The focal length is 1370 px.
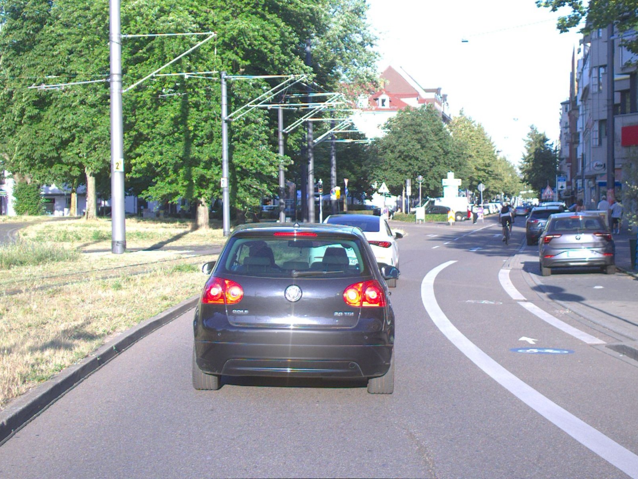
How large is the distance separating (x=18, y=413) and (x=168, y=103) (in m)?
54.1

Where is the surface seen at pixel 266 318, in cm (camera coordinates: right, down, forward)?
(-41, 63, 1091)

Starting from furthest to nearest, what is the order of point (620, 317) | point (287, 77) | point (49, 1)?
point (49, 1)
point (287, 77)
point (620, 317)

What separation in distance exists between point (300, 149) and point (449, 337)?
54408 mm

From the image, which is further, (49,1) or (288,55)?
(49,1)

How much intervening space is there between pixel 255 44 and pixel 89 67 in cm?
813

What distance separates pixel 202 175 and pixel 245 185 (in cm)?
218

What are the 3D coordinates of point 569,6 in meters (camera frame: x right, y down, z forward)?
(5.06, -4.67, 27.65)

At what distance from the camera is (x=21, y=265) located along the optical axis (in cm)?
3399

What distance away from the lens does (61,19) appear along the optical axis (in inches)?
2763

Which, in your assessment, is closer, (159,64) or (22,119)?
(159,64)

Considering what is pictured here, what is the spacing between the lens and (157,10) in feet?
192

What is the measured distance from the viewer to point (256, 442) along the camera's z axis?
946 centimetres

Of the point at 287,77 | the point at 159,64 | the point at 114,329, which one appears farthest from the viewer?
the point at 287,77

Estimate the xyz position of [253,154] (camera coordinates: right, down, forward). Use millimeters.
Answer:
(-2940, -3801, 61576)

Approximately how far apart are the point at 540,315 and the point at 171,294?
6.45m

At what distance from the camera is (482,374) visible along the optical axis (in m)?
13.8

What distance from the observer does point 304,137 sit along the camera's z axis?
72.9m

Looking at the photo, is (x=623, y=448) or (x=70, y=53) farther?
(x=70, y=53)

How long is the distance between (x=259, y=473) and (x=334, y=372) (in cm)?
244

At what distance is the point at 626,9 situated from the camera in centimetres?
2631

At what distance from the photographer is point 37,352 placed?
1348 centimetres

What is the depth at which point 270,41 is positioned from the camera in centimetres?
6044
